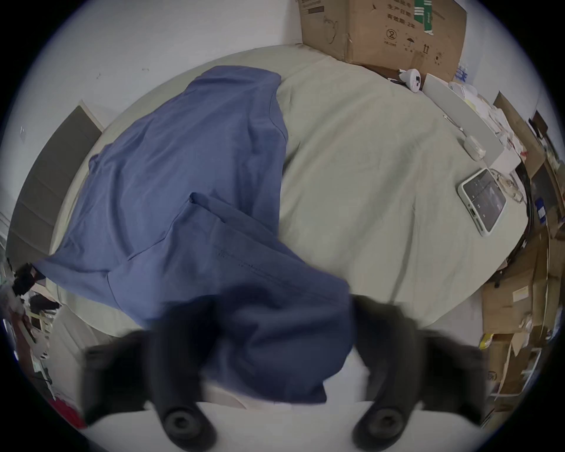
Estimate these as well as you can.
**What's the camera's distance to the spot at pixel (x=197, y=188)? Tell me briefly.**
The camera sees the spot at pixel (x=197, y=188) at a depth of 21.6 cm.

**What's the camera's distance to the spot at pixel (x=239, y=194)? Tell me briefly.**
The camera sees the spot at pixel (x=239, y=194) at a depth of 20.6 cm.

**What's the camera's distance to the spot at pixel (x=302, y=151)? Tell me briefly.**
The camera sees the spot at pixel (x=302, y=151) at a depth of 16.2 cm.

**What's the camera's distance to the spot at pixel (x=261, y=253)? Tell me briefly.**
The camera sees the spot at pixel (x=261, y=253) at a depth of 16.3 cm.

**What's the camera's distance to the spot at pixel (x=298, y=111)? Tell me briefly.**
The camera sees the spot at pixel (x=298, y=111) at a depth of 19.4 cm.

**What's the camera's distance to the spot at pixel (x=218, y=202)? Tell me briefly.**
The camera sees the spot at pixel (x=218, y=202) at a depth of 19.2 cm.

